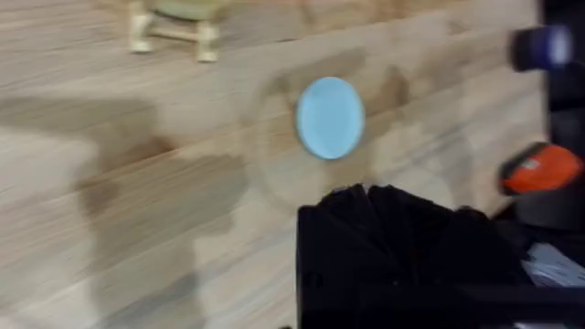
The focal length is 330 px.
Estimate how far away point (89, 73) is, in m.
0.318
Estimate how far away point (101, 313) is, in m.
0.333
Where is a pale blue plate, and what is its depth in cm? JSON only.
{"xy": [330, 111], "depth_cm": 47.1}
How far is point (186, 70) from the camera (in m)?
0.367
